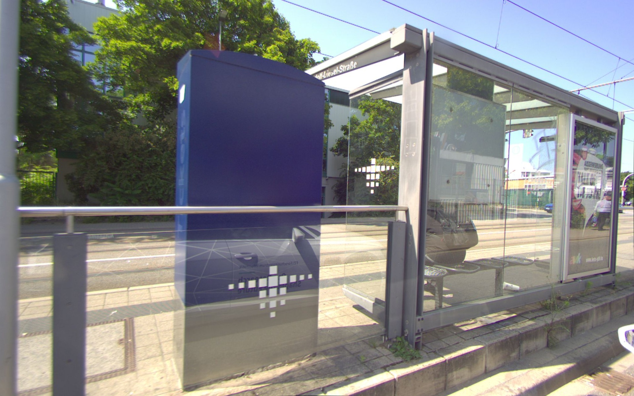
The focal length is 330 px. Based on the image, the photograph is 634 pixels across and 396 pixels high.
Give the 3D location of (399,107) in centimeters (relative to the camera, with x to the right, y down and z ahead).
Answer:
(63, -70, 256)

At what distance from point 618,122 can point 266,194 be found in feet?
17.0

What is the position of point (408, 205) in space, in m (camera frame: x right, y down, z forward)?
(0.67, 0.03, 2.46)

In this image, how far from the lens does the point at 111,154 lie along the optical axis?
13.5m

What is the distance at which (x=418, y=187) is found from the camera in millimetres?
2492

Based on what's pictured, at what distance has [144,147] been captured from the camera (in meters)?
13.7

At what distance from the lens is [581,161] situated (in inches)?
158

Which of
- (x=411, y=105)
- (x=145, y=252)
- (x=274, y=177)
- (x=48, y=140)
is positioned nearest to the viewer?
(x=274, y=177)

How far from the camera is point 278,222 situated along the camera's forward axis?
7.00 ft

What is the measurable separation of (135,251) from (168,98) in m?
5.31

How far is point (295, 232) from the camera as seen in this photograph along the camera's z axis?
218 centimetres

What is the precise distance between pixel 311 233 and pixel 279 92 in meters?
0.92

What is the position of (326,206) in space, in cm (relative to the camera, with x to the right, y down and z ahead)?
(5, 4, 216)

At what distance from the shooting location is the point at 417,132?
244 cm

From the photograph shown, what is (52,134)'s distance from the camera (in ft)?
40.3

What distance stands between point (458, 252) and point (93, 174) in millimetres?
14459

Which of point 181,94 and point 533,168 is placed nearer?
point 181,94

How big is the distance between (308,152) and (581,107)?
370 cm

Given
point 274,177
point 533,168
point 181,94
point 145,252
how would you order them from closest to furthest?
point 181,94 → point 274,177 → point 533,168 → point 145,252

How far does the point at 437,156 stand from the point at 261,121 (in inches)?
55.9

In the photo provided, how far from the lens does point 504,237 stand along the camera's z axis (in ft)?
33.4

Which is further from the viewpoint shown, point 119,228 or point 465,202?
point 119,228

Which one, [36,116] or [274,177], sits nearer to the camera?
[274,177]
